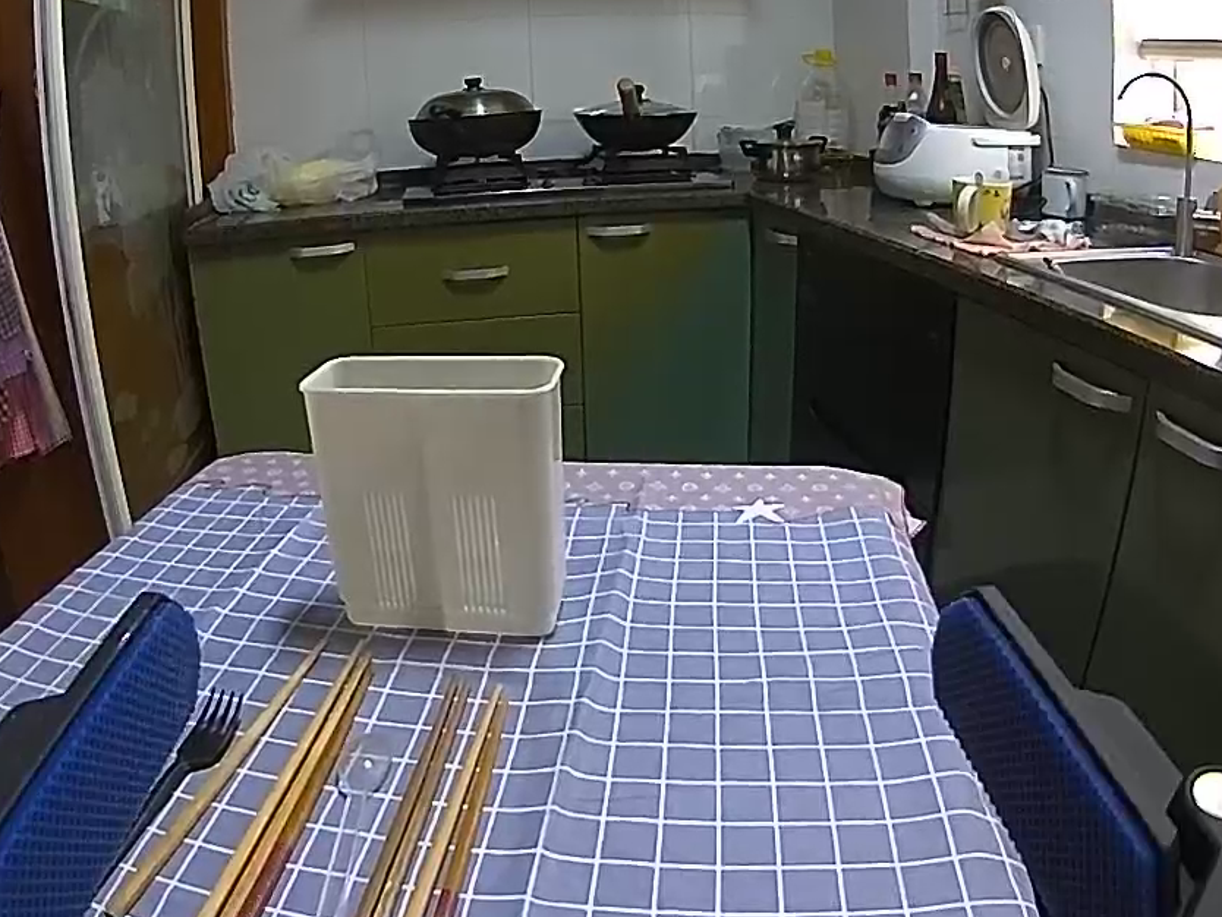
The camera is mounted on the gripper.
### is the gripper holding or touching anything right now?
No, it's empty

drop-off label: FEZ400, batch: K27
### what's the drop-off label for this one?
FEZ400

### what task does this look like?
Putting utensils into a holder

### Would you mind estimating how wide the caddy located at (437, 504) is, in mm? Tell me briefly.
143 millimetres wide.

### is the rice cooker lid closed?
No, it's open

